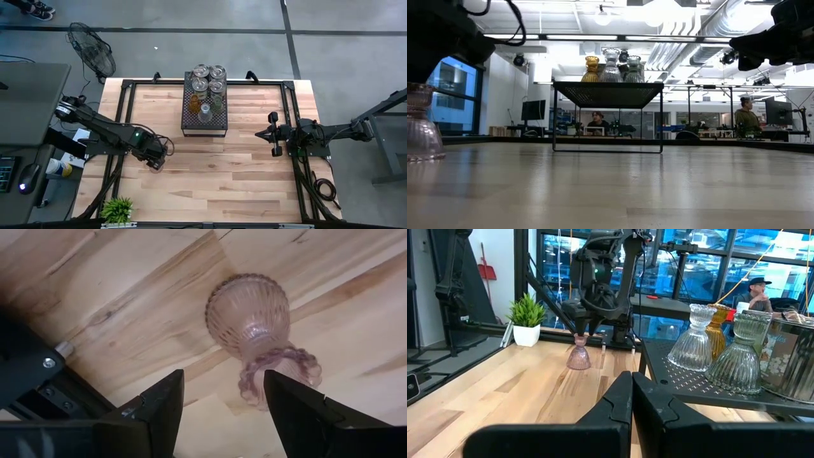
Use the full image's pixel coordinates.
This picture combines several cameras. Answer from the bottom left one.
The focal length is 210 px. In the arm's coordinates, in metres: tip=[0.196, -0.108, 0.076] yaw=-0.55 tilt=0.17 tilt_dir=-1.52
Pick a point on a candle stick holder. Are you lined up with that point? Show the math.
Candle stick holder: at (258, 331)
Going straight down, the gripper lands at: (208, 327)
Gap right in the picture ≈ 0.029 m
Gap up in the picture ≈ 0.012 m
Picture right, in the arm's axes = (cos(yaw), sin(yaw)) = (cos(-0.55), sin(-0.55)) = (0.853, -0.523)
Picture up, in the arm's axes = (-sin(yaw), cos(yaw)) = (0.523, 0.853)
Move = gap right × picture right + gap up × picture up = 0.029 × (0.853, -0.523) + 0.012 × (0.523, 0.853) = (0.031, -0.005) m
Target = tip + move = (0.196, -0.108) + (0.031, -0.005) = (0.227, -0.113) m
Length of the move = √(0.031² + (-0.005)²) = 0.031 m
Lined up (within 0.02 m)? 0.031 ≥ 0.02, so no
